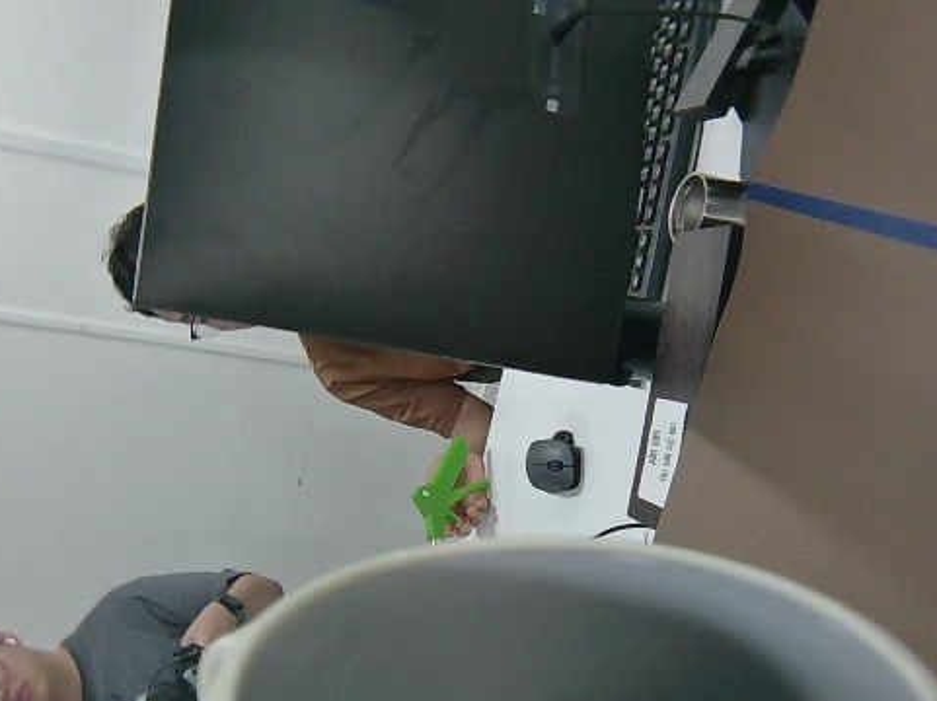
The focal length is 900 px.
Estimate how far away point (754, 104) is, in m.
0.665
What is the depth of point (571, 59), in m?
0.607
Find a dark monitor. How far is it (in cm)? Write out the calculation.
Position in the image: (398, 174)
Endpoints: (156, 137), (638, 196)
Span in pixels = √((638 - 156)² + (196 - 137)²) = 486 px
Physical span ≈ 31.5 cm
Depth = focal length × physical span / span in pixels = 900 × 31.5 / 486 = 58.3 cm
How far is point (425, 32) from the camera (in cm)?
57.1
